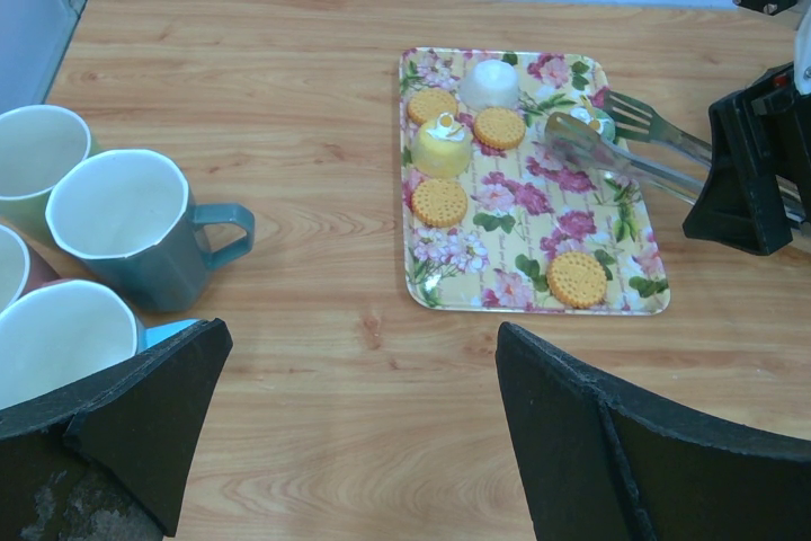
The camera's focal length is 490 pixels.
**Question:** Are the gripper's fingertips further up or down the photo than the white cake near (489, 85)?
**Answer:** Down.

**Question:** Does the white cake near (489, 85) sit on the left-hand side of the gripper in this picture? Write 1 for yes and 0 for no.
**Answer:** 0

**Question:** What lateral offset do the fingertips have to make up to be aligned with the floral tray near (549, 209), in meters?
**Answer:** 0.169m to the right.

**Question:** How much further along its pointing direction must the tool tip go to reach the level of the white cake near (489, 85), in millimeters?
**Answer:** 355mm.

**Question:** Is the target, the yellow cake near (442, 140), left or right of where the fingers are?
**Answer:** Right.

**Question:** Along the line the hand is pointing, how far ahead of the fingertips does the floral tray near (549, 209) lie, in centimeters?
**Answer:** 23.8cm.

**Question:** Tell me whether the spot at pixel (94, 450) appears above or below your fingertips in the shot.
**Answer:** Below.

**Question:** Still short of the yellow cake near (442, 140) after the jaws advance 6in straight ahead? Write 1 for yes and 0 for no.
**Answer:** 1

